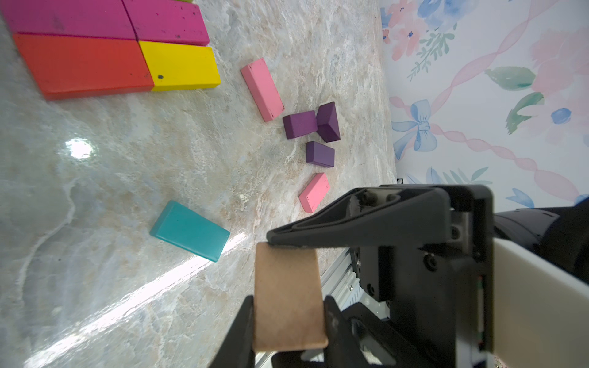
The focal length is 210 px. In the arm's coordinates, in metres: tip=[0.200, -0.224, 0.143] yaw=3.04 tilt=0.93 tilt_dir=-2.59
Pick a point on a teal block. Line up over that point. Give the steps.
Teal block: pixel (181, 228)
Going straight down, the gripper lands at: (290, 303)
Offset right in the picture ≈ -0.007 m
Offset up in the picture ≈ 0.022 m
Picture right, in the arm's axes = (cos(yaw), sin(yaw)) = (cos(3.04), sin(3.04)) = (-0.995, 0.101)
Picture up, in the arm's axes = (-sin(yaw), cos(yaw)) = (-0.101, -0.995)
Move = offset right · picture right + offset up · picture up = -0.007 · (-0.995, 0.101) + 0.022 · (-0.101, -0.995) = (0.005, -0.023) m
Target = tip + move = (0.200, -0.224) + (0.005, -0.023) = (0.205, -0.247) m
Length of the move = √(0.005² + (-0.023)²) = 0.024 m
Lined up already (within 0.02 m)? 0.024 ≥ 0.02, so no
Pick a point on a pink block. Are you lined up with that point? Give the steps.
Pink block: pixel (256, 73)
Going straight down, the gripper lands at: (290, 303)
Offset right in the picture ≈ 0.068 m, after correcting for the viewing angle (in raw pixels, the point is left of the landing spot)
Offset up in the picture ≈ 0.175 m
Picture right, in the arm's axes = (cos(yaw), sin(yaw)) = (cos(3.04), sin(3.04)) = (-0.995, 0.101)
Picture up, in the arm's axes = (-sin(yaw), cos(yaw)) = (-0.101, -0.995)
Move = offset right · picture right + offset up · picture up = 0.068 · (-0.995, 0.101) + 0.175 · (-0.101, -0.995) = (-0.085, -0.167) m
Target = tip + move = (0.200, -0.224) + (-0.085, -0.167) = (0.115, -0.391) m
Length of the move = √((-0.085)² + (-0.167)²) = 0.187 m
Lined up (within 0.02 m)? 0.187 ≥ 0.02, so no
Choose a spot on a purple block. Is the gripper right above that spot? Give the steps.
Purple block: pixel (328, 127)
Going straight down, the gripper lands at: (290, 303)
Offset right in the picture ≈ 0.201 m
Offset up in the picture ≈ 0.147 m
Picture right, in the arm's axes = (cos(yaw), sin(yaw)) = (cos(3.04), sin(3.04)) = (-0.995, 0.101)
Picture up, in the arm's axes = (-sin(yaw), cos(yaw)) = (-0.101, -0.995)
Move = offset right · picture right + offset up · picture up = 0.201 · (-0.995, 0.101) + 0.147 · (-0.101, -0.995) = (-0.215, -0.126) m
Target = tip + move = (0.200, -0.224) + (-0.215, -0.126) = (-0.015, -0.350) m
Length of the move = √((-0.215)² + (-0.126)²) = 0.249 m
Lined up (within 0.02 m)? 0.249 ≥ 0.02, so no
